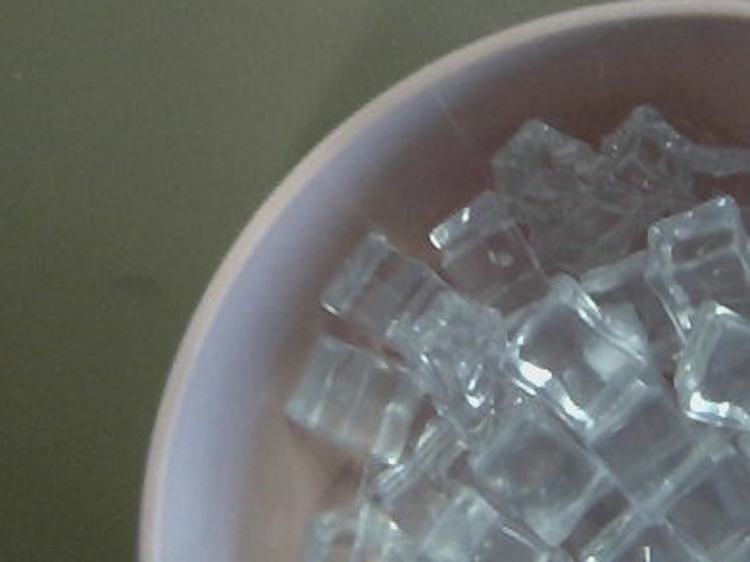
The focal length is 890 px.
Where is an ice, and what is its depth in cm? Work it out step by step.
Location: (362, 405)
Edges: (302, 373), (410, 425)
Apparent size = sqrt((410 - 302)^2 + (425 - 373)^2) = 120 px
True size: about 2.9 cm
Distance from the camera = focal length * true size / apparent size = 890 * 2.9 / 120 = 21.5 cm
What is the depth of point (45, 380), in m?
0.26
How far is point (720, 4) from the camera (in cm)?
16.5
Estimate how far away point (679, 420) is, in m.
0.20
